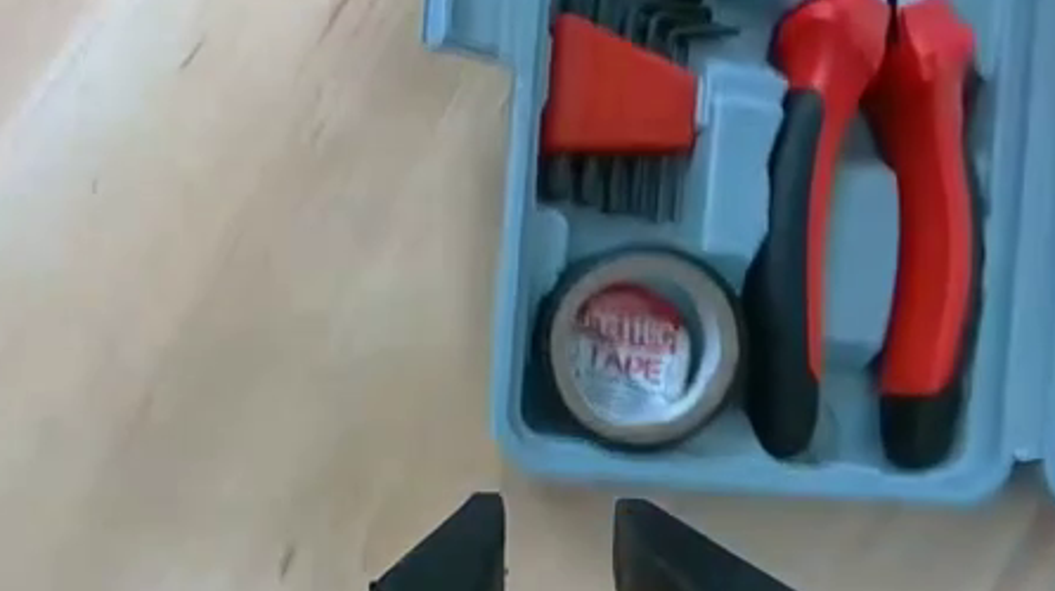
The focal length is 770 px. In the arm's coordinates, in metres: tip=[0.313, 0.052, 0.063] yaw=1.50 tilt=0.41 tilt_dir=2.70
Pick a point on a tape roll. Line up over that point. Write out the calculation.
Tape roll: at (637, 353)
Spot straight below the gripper: (486, 492)
Gap right in the image ~ 0.032 m
Gap up in the image ~ 0.031 m
Image right, in the arm's axes = (cos(yaw), sin(yaw)) = (cos(1.50), sin(1.50)) = (0.071, 0.997)
Image up, in the arm's axes = (-sin(yaw), cos(yaw)) = (-0.997, 0.071)
Move = gap right * image right + gap up * image up = 0.032 * (0.071, 0.997) + 0.031 * (-0.997, 0.071) = (-0.029, 0.034) m
Target = tip + move = (0.313, 0.052) + (-0.029, 0.034) = (0.284, 0.086) m
Length of the move = sqrt((-0.029)**2 + 0.034**2) = 0.045 m
Already lined up (within 0.02 m)? 0.045 >= 0.02, so no
